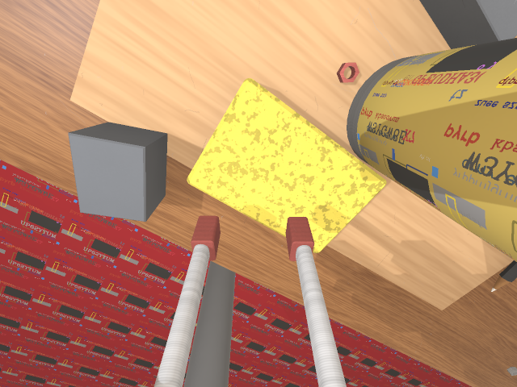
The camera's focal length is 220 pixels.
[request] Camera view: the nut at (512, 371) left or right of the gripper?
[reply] Right.
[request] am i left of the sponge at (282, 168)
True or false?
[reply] True.
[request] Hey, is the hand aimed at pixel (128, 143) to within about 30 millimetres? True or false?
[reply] False.
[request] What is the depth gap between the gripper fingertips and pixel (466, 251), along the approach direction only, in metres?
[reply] 0.046 metres.
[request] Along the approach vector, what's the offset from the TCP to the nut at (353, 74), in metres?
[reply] 0.061 metres.
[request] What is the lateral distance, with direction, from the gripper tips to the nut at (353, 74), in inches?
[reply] 2.2 inches right.
